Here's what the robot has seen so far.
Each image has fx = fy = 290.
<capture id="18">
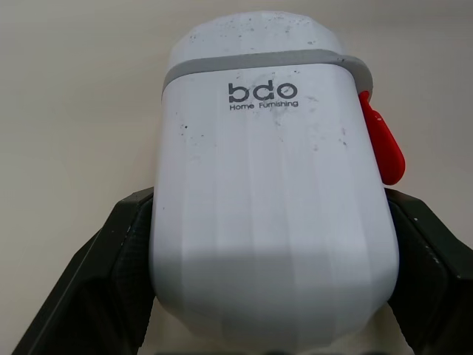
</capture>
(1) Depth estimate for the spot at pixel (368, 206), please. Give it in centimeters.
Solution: Roughly 6.4 cm.
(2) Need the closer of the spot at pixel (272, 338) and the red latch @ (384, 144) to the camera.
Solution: The spot at pixel (272, 338).
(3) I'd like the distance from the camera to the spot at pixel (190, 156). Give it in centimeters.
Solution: Roughly 7.1 cm.
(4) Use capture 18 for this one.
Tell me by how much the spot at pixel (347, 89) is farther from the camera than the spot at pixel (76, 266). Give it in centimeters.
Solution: Roughly 2.0 cm.
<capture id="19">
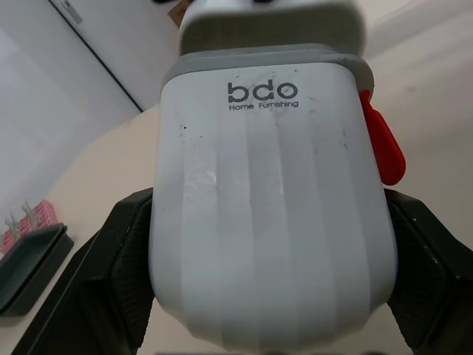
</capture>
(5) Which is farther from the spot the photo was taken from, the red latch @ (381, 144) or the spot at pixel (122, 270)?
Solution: The red latch @ (381, 144).
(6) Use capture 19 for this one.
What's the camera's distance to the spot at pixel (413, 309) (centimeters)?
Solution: Roughly 6.8 cm.
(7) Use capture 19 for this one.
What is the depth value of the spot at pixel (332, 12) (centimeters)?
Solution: Roughly 8.6 cm.
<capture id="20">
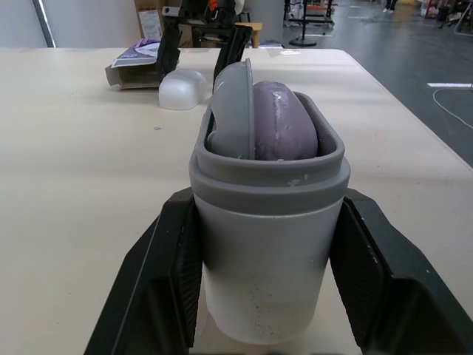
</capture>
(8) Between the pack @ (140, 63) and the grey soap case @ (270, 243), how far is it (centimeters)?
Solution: Roughly 32.4 cm.
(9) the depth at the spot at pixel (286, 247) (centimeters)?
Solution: Roughly 7.0 cm.
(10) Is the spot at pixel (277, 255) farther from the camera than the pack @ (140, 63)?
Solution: No.
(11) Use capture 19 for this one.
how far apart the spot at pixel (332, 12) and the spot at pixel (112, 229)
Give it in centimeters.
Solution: Roughly 8.7 cm.
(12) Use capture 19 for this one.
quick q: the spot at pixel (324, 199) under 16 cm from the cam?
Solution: Yes.
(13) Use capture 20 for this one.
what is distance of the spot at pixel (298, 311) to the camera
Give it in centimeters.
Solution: Roughly 8.6 cm.
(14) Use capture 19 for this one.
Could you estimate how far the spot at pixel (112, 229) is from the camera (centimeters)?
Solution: Roughly 6.8 cm.
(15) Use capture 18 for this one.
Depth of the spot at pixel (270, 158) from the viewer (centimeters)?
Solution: Roughly 6.9 cm.
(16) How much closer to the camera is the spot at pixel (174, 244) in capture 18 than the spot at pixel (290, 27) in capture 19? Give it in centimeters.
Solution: 2.5 cm.
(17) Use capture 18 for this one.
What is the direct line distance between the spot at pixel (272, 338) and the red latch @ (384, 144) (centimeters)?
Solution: Roughly 6.3 cm.
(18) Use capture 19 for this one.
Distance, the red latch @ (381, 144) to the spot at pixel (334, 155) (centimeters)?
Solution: Roughly 2.4 cm.
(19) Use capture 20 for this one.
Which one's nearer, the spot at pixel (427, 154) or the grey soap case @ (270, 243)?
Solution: The grey soap case @ (270, 243).
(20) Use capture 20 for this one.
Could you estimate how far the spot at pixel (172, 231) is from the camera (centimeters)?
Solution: Roughly 6.8 cm.
